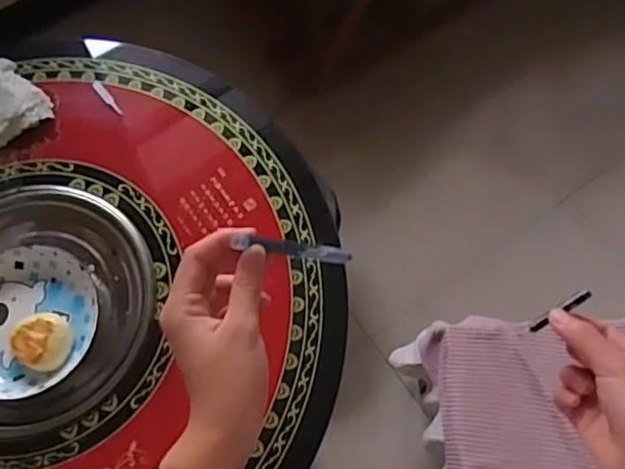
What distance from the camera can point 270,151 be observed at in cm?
80.4

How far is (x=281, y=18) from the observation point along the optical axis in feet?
4.716

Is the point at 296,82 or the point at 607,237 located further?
the point at 607,237

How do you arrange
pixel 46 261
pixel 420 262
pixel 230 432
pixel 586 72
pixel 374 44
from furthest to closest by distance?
pixel 586 72 > pixel 374 44 > pixel 420 262 > pixel 46 261 > pixel 230 432

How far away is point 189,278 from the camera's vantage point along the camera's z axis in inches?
14.38

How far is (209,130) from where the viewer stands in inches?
31.74

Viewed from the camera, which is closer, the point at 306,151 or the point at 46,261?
the point at 46,261

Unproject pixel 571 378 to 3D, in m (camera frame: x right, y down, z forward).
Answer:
(0.174, 0.097, 0.417)

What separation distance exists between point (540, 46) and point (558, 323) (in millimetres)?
1431

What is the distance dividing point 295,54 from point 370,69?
0.647 feet

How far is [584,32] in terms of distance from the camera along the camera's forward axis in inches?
64.77

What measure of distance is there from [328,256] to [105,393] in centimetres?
39.7

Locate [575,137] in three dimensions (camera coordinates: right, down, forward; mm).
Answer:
(727, -268, 1731)

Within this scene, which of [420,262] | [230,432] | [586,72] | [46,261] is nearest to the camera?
[230,432]

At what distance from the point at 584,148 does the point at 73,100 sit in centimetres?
141.2

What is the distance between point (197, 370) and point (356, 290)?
0.991m

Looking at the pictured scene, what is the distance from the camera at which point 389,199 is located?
1279 mm

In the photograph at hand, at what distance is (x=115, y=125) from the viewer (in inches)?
31.64

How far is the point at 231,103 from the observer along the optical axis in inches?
61.38

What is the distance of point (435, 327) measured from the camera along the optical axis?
965 millimetres

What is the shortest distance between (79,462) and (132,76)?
0.499m

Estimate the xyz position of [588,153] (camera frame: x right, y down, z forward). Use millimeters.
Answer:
(766, -225, 1735)

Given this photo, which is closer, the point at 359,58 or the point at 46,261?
the point at 46,261
